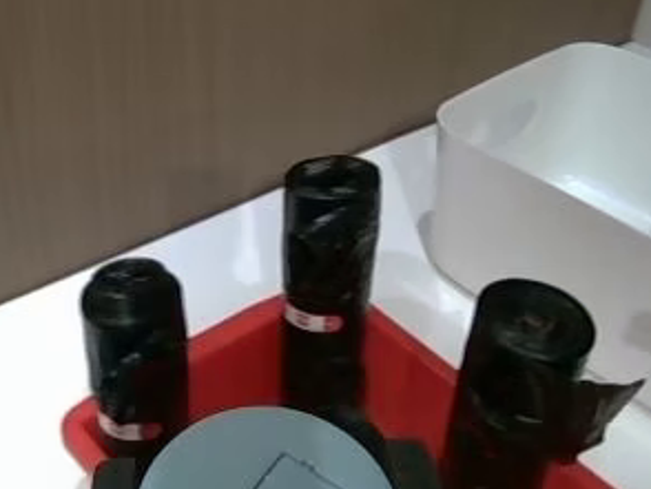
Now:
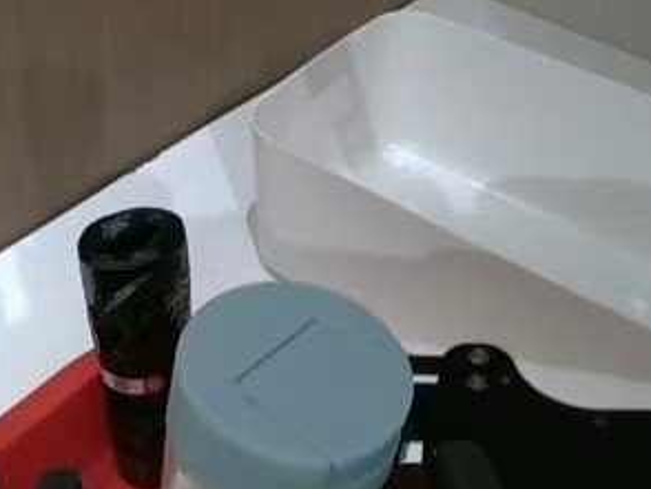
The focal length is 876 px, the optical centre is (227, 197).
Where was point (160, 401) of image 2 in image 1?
[336, 342]
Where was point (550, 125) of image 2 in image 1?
out of view
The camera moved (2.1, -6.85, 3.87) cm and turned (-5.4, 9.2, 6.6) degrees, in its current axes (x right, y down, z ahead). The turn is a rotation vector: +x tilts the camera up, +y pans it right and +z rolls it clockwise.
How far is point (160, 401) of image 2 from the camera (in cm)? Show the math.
In image 1: (336, 342)
Lens distortion: small
Without the rotation = (336, 342) rotated by (5.4, -9.2, -6.6) degrees = (205, 252)
Disparity in y = 252 − 401 = -149 px
Pixels from centre = 252 − 197 = 55 px
Depth = (focal length × move down − pixels from centre × move ahead) / disparity = (876 × (-6.85) − 55 × 3.87) / (-149) = (-6000.6 − 212.85) / (-149) = -6213.45 / (-149) = 41.7 cm
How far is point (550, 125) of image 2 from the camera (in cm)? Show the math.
In image 1: out of view, so can't triangulate
Depth ≈ 59.9 cm
